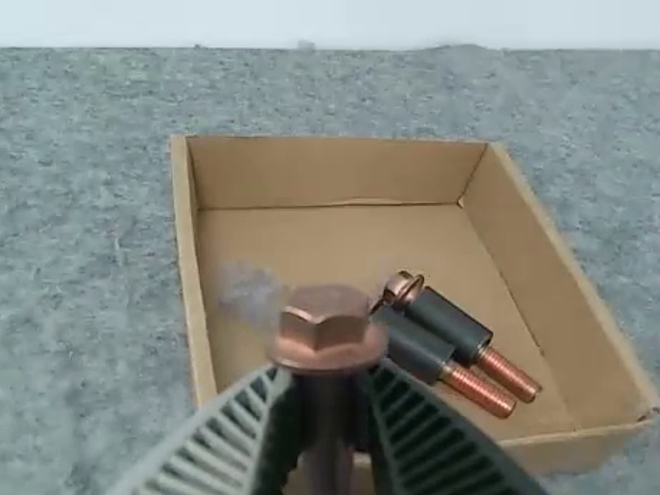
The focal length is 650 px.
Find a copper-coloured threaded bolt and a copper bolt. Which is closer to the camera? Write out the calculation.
Copper-coloured threaded bolt: pixel (480, 392), depth ≈ 23.0 cm
Copper bolt: pixel (327, 338), depth ≈ 10.9 cm
Comparison: 10.9 < 23.0
Closer to the camera: copper bolt
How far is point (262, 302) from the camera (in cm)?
23.8
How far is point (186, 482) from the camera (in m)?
0.087
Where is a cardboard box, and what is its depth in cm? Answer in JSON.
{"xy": [350, 212], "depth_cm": 28.6}
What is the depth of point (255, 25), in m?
0.389
